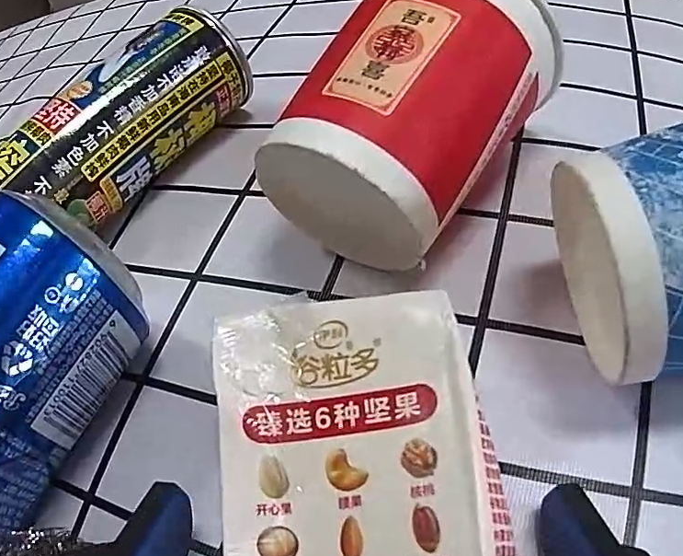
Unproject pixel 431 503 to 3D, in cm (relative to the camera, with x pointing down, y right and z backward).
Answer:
(3.9, 1.5, -9.1)

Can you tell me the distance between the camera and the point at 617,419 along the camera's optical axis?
0.120 meters

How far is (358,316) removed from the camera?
11.1 centimetres

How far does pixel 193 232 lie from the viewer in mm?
192

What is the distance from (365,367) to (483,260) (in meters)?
0.067

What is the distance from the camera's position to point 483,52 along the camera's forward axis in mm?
135

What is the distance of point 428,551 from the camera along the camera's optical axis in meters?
0.087

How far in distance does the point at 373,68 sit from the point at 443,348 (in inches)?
2.79

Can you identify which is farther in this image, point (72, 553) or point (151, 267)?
point (151, 267)

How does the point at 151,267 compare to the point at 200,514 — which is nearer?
the point at 200,514

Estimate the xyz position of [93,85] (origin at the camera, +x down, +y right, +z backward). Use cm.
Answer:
(-7.1, -8.9, -18.1)

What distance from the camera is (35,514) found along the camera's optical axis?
0.134 m

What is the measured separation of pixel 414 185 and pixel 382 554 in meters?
0.080

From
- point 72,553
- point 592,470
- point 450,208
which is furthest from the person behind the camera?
point 450,208

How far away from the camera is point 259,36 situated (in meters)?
0.281

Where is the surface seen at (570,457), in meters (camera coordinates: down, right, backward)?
(0.041, 0.053, -0.118)

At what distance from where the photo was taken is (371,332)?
10.9 centimetres

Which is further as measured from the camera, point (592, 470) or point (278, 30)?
point (278, 30)

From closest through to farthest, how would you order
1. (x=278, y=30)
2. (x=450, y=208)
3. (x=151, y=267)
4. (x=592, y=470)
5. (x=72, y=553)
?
(x=72, y=553)
(x=592, y=470)
(x=450, y=208)
(x=151, y=267)
(x=278, y=30)

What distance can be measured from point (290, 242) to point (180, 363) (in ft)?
0.167

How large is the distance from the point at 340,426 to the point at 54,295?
0.074 meters

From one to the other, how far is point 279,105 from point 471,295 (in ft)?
0.416

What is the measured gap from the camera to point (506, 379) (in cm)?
13.4
